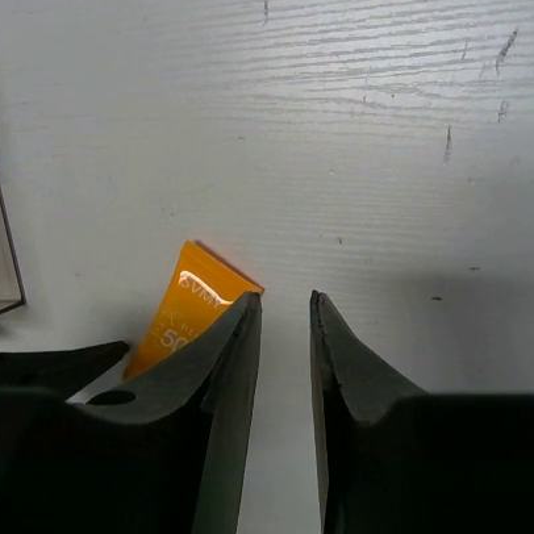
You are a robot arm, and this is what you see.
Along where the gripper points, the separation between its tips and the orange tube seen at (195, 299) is 63 mm.
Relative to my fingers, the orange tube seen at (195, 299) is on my left.
